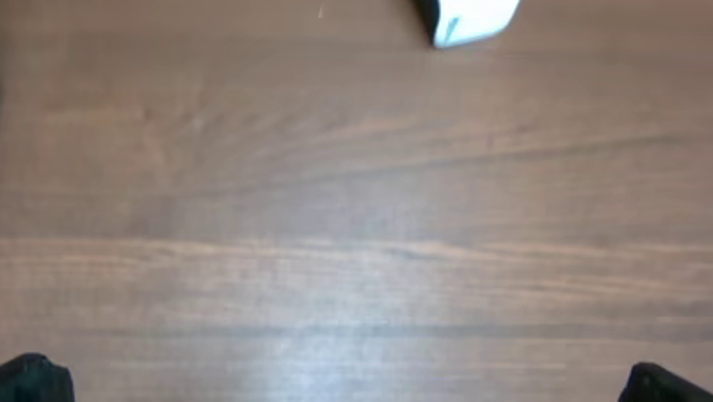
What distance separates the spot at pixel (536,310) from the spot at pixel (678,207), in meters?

0.192 m

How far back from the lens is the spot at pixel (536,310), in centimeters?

51.4 cm

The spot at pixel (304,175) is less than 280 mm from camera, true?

no

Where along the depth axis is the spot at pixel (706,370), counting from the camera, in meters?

0.522 m

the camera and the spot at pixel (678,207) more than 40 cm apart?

yes

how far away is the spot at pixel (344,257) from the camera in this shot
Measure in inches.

19.7 in

